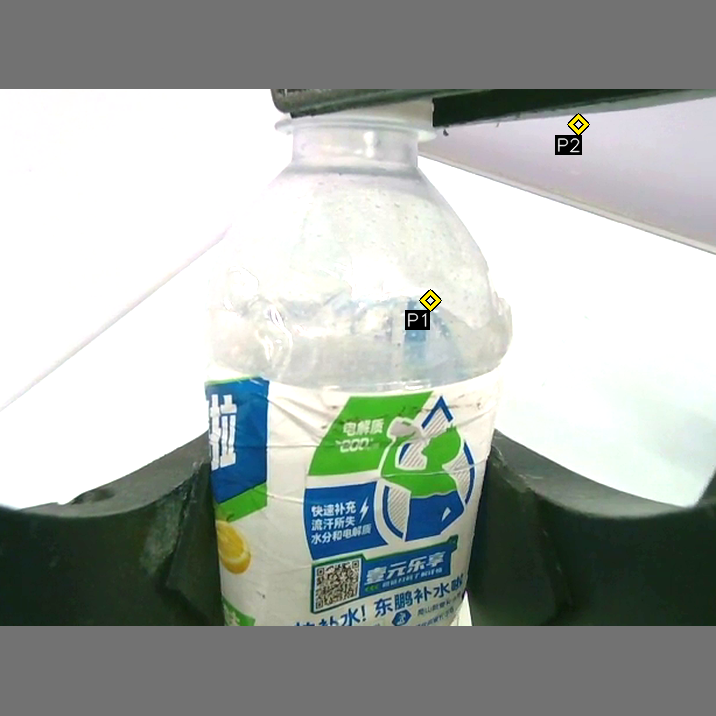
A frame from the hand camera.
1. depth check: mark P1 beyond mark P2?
no
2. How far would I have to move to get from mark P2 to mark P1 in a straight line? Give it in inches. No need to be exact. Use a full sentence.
From mark P2 to mark P1 it is 27 inches.
